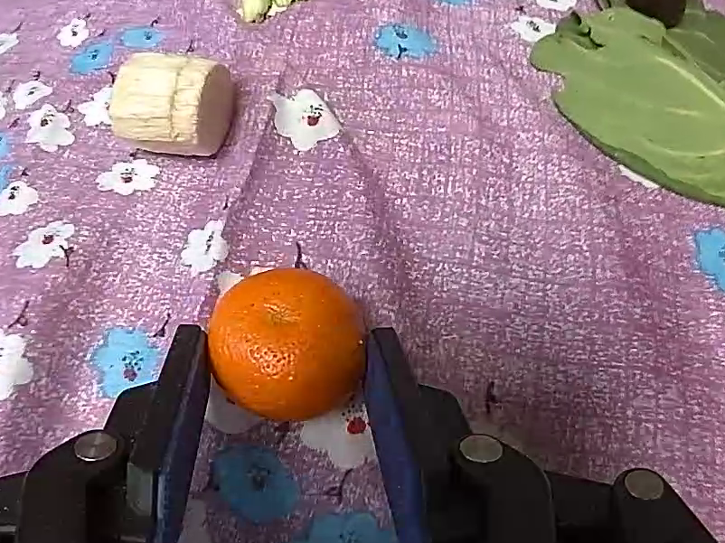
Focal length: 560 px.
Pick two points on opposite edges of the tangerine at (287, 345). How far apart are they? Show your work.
Physical span ≈ 3.4 cm
Opposite edges: (263, 269), (312, 419)
Span in the image = √((312 - 263)² + (419 - 269)²) = 158 px
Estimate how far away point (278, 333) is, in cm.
10.7
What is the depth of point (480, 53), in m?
0.19
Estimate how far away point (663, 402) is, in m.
0.10
